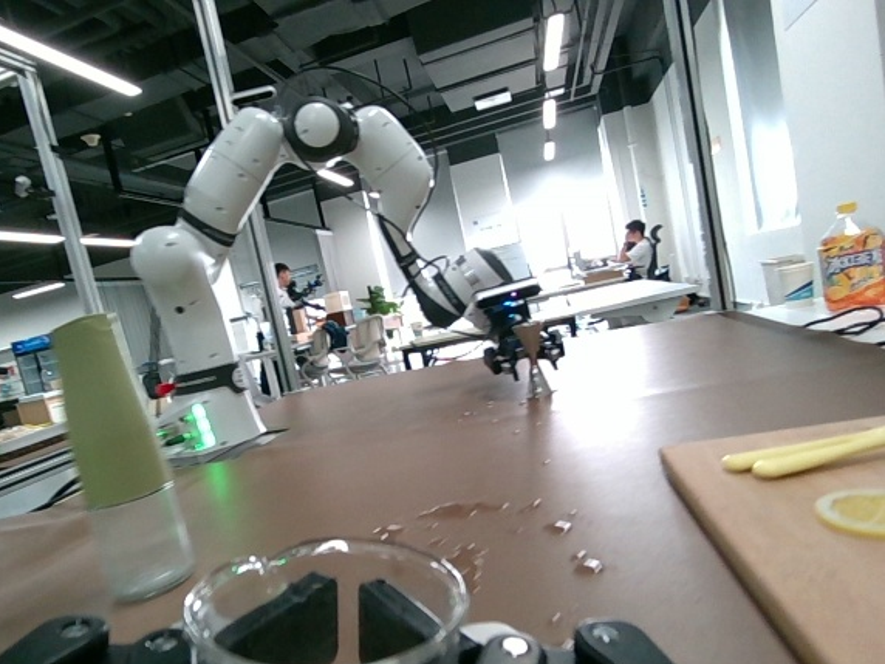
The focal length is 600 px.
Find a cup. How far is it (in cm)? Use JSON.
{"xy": [325, 641], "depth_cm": 13.1}
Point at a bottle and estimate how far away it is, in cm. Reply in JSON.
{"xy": [851, 270], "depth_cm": 108.7}
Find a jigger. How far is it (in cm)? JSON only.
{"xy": [529, 332], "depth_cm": 94.4}
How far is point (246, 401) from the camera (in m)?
1.069
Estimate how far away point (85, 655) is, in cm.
9.9
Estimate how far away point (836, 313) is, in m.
1.086
